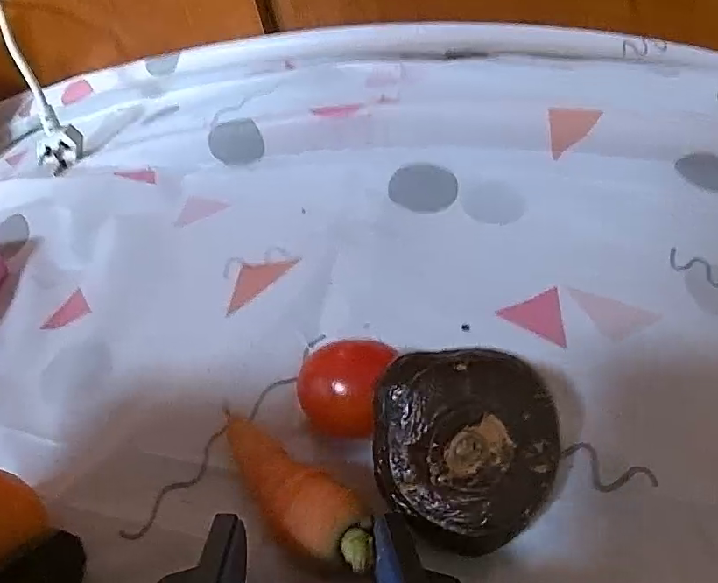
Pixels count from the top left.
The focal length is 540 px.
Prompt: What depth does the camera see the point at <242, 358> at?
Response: 17.2 cm

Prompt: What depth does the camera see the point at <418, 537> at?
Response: 11.5 cm

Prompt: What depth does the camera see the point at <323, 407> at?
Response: 13.8 cm

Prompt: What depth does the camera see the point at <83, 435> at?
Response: 15.3 cm

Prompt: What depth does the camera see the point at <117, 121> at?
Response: 37.5 cm

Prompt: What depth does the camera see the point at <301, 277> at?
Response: 20.0 cm

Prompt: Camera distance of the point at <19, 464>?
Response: 14.5 cm

